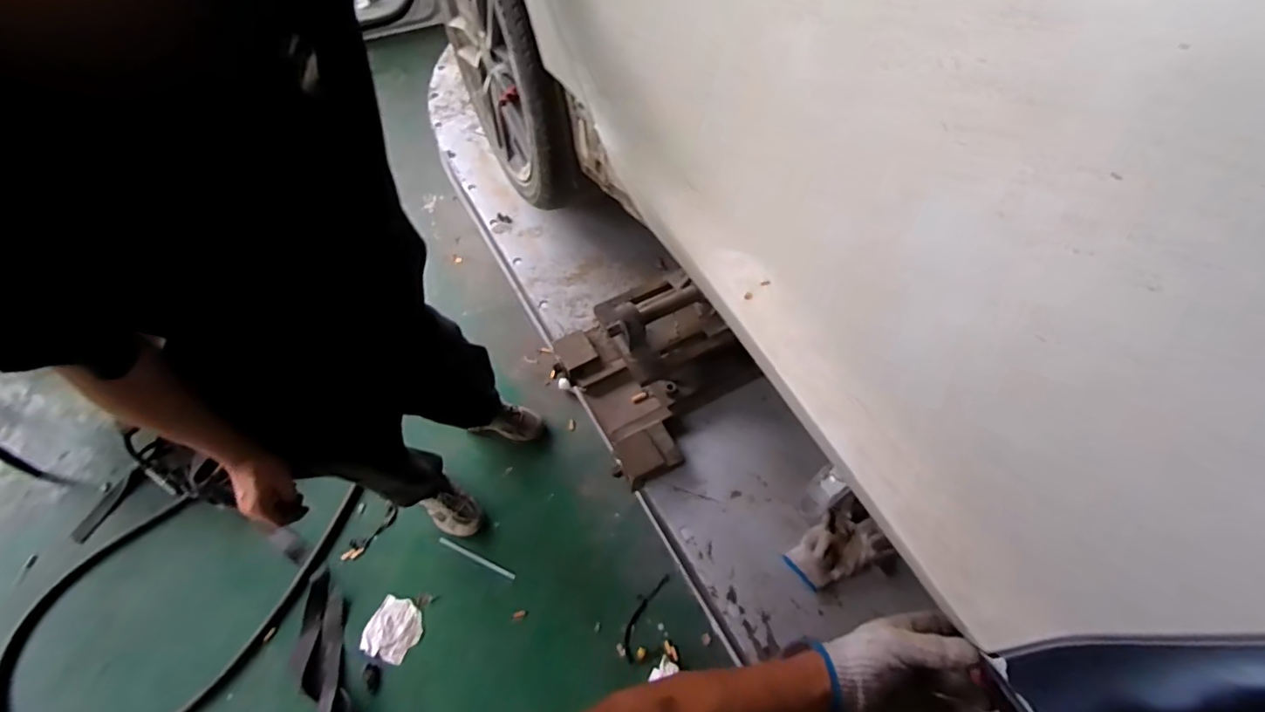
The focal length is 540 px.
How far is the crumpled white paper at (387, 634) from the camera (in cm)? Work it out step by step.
Edge pixels: (410, 599), (369, 657)
True span ≈ 17.9 cm
Span in pixels = √((410 - 369)² + (657 - 599)²) = 71 px
Distance = focal length × true span / span in pixels = 540 × 17.9 / 71 = 136.1 cm
